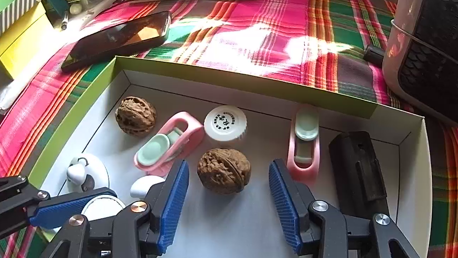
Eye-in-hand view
- Pulling the phone at (136,35) to centre it in the picture: is the leading edge its right or left side?
- Right.
- If this photo were mirrored horizontally, would the walnut at (223,170) appear to the left or right of the phone at (136,35)?
- Left.
- If a horizontal line swept up the image from its bottom edge, which would it touch first, the phone at (136,35) or the walnut at (223,170)?
- The walnut.
